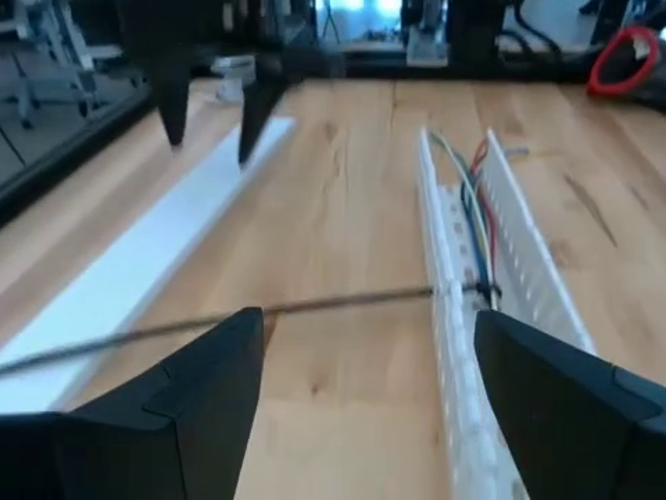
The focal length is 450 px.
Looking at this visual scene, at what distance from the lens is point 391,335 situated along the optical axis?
238mm

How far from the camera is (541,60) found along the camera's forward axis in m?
0.529

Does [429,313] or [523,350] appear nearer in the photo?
[523,350]

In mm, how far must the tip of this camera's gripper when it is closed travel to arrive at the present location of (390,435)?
104

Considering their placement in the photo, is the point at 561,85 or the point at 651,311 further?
the point at 561,85

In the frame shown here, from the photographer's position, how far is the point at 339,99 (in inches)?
20.27

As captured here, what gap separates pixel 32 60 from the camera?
2.611 m

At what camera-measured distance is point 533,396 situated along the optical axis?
0.266 ft

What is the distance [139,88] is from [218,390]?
1.726 ft

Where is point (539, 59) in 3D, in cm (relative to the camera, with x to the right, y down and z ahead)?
(24.4, -22.6, 53.0)

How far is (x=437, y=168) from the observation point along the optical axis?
0.379 metres

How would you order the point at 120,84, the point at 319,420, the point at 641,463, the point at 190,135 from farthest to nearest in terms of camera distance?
the point at 120,84, the point at 190,135, the point at 319,420, the point at 641,463

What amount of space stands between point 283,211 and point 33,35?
8.858ft

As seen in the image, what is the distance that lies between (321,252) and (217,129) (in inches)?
9.23

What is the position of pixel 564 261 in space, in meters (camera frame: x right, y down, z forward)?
(0.145, 0.007, 0.281)

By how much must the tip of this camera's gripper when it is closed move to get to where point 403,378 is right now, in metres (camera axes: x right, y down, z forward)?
(0.023, 0.042, 0.107)

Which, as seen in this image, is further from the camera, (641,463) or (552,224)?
(552,224)

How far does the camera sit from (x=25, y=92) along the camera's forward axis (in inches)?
104.60

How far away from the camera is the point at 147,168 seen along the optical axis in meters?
0.400

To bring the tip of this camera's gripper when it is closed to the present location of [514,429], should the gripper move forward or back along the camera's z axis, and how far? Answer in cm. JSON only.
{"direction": "back", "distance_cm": 2.2}

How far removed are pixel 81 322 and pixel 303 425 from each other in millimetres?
139

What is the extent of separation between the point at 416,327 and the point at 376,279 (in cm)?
4.4

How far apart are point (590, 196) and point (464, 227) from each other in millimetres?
109

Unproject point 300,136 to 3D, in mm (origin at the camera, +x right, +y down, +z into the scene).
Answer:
(-32, -110, 438)

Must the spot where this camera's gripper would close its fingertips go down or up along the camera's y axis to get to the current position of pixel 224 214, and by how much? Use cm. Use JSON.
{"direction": "up", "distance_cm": 4.6}

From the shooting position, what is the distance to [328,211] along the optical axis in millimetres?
334

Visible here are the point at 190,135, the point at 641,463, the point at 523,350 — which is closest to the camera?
the point at 641,463
